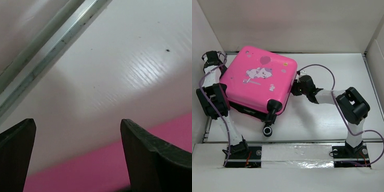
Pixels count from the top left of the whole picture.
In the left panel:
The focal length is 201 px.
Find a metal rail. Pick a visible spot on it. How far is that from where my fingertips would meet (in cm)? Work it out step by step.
Where the fingertips would meet: at (74, 121), depth ≈ 14.9 cm
Metal rail: at (46, 56), depth ≈ 22.6 cm
Ahead = object depth - fingertip depth = 22.6 - 14.9 = 7.7 cm
Right of the fingertips ≈ -3.4 cm
Down from the fingertips ≈ -6.5 cm
Total distance = √(ahead² + right² + down²) = √(7.7² + (-3.4)² + (-6.5)²) = 10.6 cm
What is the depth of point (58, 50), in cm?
22.5
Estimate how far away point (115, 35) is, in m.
0.221
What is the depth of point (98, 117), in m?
0.241
